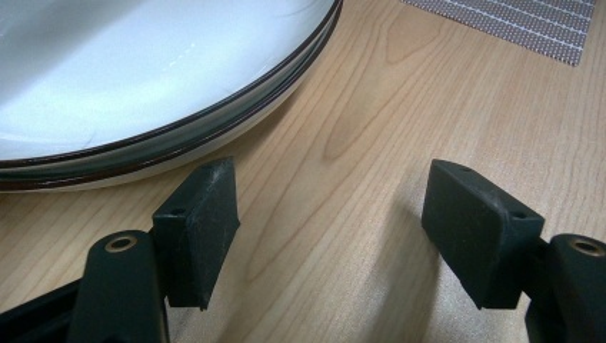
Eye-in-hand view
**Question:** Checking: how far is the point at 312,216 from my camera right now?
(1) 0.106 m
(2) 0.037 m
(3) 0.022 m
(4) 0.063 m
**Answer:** (1) 0.106 m

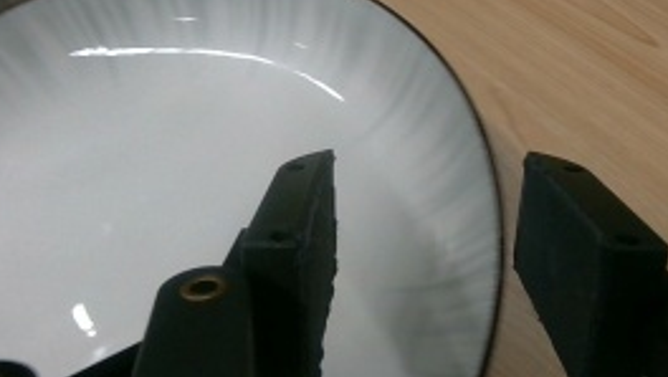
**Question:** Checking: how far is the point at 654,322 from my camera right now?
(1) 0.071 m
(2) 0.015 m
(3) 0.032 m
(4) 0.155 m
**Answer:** (1) 0.071 m

